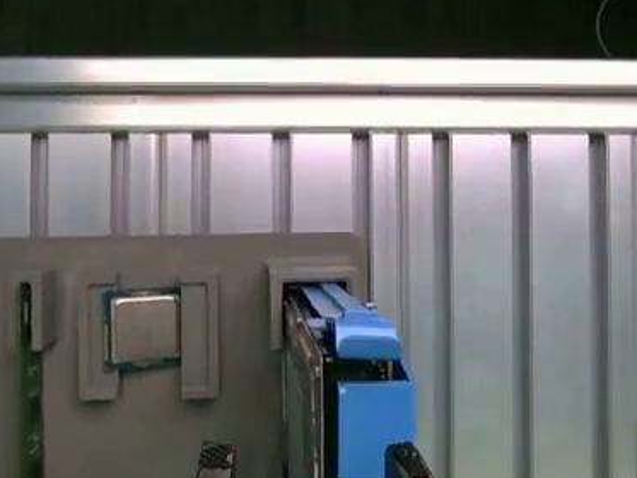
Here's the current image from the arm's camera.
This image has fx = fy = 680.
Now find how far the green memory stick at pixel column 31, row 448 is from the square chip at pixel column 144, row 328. The square chip at pixel column 144, row 328 and the green memory stick at pixel column 31, row 448 sit about 2.9 in from each other.
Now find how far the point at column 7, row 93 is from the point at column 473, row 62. The point at column 473, row 62 and the point at column 7, row 93 sit about 9.1 in from each other.
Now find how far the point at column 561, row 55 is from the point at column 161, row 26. The point at column 161, row 26 and the point at column 561, row 55 sit about 26.9 in from each other.
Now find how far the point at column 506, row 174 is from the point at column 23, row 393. The point at column 23, row 393 and the point at column 506, row 174 sit about 9.8 in from each other.
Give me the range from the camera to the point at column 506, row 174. The estimated depth of the point at column 506, row 174 from the camera is 13.5 in.
